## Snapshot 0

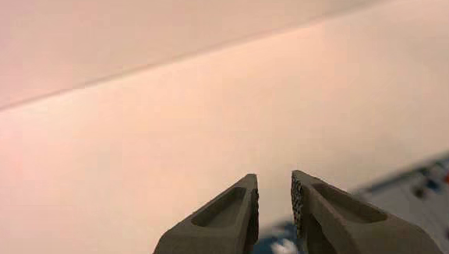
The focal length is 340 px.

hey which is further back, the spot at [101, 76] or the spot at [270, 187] the spot at [101, 76]
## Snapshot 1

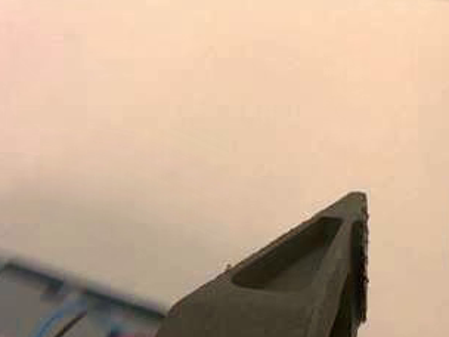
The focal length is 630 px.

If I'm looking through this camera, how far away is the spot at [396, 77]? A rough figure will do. 58 cm
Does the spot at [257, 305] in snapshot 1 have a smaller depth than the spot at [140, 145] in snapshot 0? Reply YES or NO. YES
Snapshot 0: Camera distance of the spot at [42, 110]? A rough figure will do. 62 cm
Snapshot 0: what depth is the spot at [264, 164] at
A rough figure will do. 52 cm
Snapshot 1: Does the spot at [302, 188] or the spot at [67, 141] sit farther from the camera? the spot at [67, 141]
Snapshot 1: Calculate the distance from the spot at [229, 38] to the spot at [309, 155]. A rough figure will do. 18 cm
